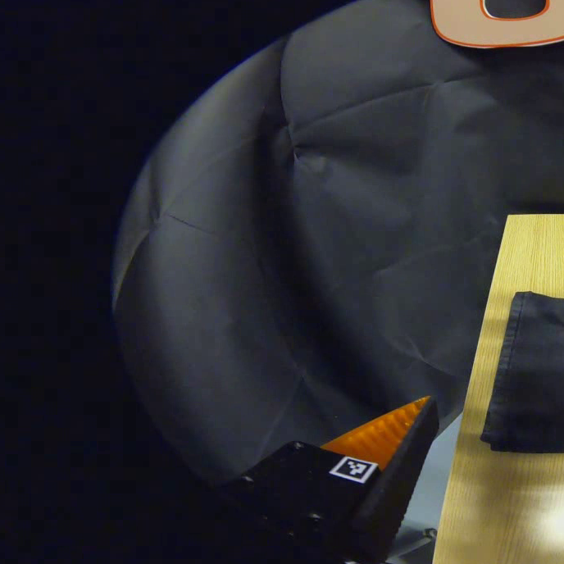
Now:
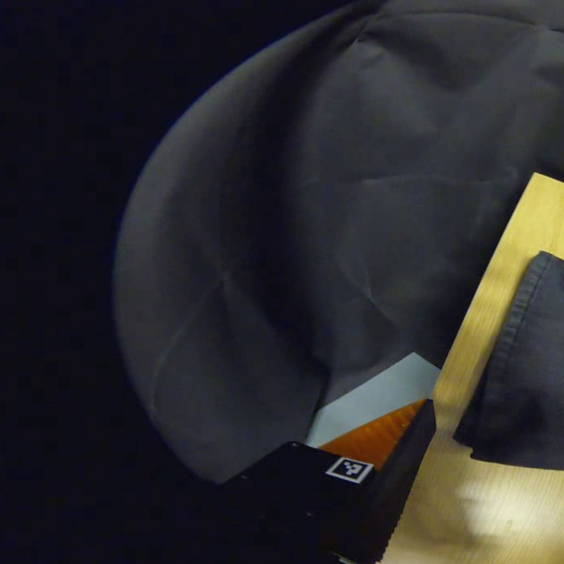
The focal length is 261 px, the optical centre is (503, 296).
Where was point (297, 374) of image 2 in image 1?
hidden
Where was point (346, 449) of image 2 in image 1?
on the gripper
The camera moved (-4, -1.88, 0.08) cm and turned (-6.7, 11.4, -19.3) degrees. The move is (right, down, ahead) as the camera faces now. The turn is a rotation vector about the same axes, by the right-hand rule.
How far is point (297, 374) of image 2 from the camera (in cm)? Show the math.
Same point in image 1: hidden, so can't triangulate
Depth by eye ≈ 54.9 cm
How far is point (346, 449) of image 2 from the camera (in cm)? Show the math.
Same point in image 1: it moves with the camera, so can't triangulate
Depth by eye ≈ 7.1 cm
